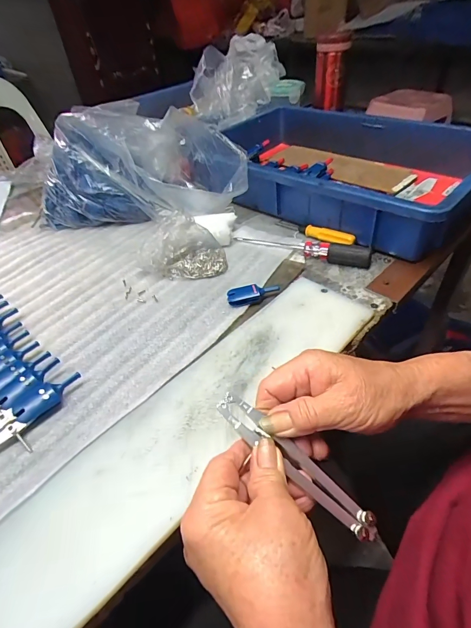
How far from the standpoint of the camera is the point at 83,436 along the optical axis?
0.279 metres

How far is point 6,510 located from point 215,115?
0.706 meters

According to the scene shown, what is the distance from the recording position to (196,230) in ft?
1.435

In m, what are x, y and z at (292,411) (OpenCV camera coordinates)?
(0.036, 0.062, 0.221)

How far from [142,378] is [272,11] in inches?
109.28

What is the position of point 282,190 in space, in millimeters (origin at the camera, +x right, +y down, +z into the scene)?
(64, -168, 474)

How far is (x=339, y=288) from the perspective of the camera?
0.396 m

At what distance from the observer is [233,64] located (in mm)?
690

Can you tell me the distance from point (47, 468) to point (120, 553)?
0.291 feet

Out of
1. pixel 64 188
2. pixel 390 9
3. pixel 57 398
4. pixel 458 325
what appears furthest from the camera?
pixel 390 9

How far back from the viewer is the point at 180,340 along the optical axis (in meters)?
0.351

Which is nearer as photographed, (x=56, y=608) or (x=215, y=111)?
(x=56, y=608)

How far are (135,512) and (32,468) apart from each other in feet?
0.306

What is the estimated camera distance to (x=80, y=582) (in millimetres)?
206

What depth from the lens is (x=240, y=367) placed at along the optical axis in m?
0.313

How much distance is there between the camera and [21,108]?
1102mm

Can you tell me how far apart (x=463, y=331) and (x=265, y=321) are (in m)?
1.159

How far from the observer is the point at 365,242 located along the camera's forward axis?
439 mm

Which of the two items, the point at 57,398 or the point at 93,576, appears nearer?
the point at 93,576

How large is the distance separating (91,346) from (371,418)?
0.272 meters

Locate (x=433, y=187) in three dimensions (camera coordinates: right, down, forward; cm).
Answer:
(31.1, -20.0, 54.6)

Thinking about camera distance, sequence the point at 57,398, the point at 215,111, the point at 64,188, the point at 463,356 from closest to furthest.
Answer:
the point at 463,356 < the point at 57,398 < the point at 64,188 < the point at 215,111

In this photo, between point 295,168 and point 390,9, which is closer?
point 295,168
